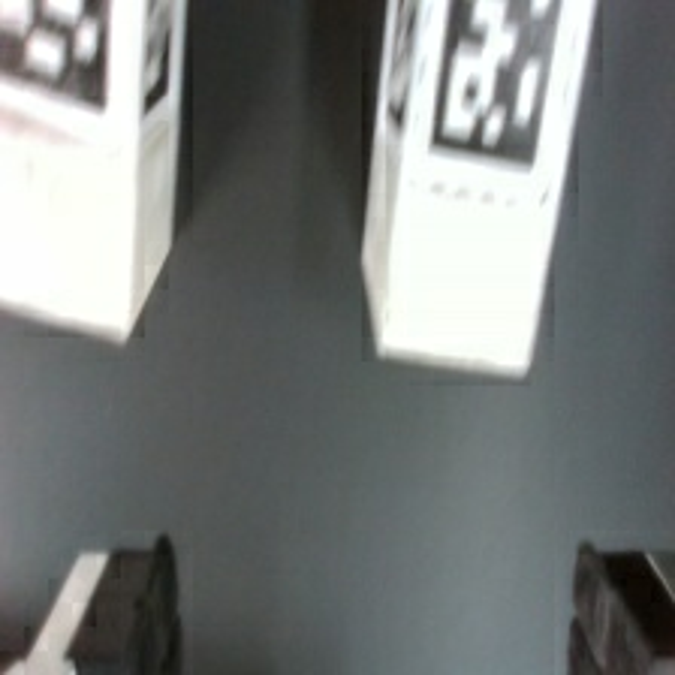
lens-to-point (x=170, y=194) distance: 10.7 cm.
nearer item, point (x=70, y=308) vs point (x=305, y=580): Point (x=70, y=308).
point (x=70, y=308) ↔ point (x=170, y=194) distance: 2.9 cm.
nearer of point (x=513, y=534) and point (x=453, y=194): Point (x=453, y=194).
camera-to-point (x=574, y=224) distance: 12.2 cm.
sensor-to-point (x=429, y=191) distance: 8.6 cm.
